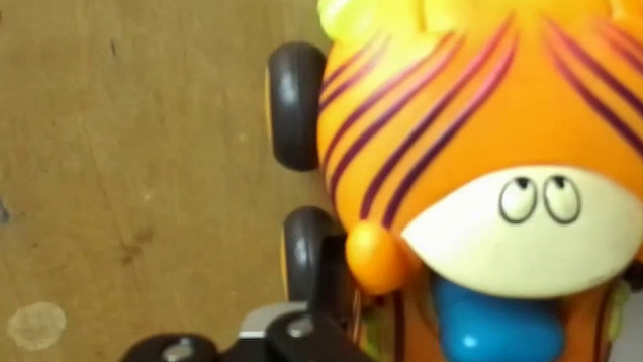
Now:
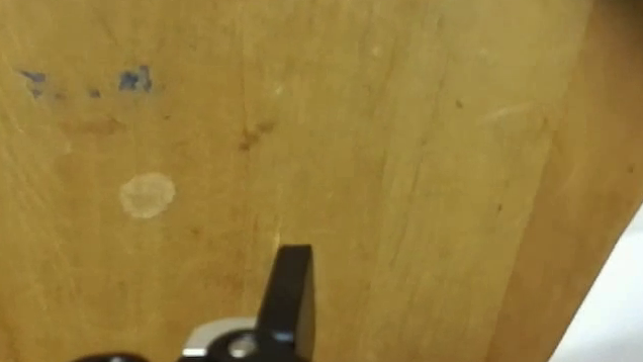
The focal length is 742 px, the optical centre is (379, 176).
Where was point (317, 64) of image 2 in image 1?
[182, 162]
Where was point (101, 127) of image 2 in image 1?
out of view
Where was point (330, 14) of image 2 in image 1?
[181, 109]
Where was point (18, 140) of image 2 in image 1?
out of view
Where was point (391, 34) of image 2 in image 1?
[255, 118]
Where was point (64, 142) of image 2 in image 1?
out of view
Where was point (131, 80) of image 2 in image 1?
out of view
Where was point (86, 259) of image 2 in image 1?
out of view
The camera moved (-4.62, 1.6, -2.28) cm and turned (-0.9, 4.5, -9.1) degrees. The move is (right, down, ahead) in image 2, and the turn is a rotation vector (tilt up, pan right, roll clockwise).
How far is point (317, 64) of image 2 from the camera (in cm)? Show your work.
Match in image 1: (182, 162)
Lens distortion: small
With the camera's turn undone = (182, 162) rotated by (0.9, -4.5, 9.1) degrees = (124, 113)
Parallax in x = 124 - 317 = -193 px
Pixels from centre = 124 - 379 = -255 px
Depth = (focal length * move right - pixels from centre * move ahead) / parallax = (742 * (-4.62) - (-255) * (-2.28)) / (-193) = (-3428.04 - 581.4) / (-193) = -4009.44 / (-193) = 20.8 cm
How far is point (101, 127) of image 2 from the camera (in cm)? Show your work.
Match in image 1: out of view, so can't triangulate
Depth ~ 20.9 cm
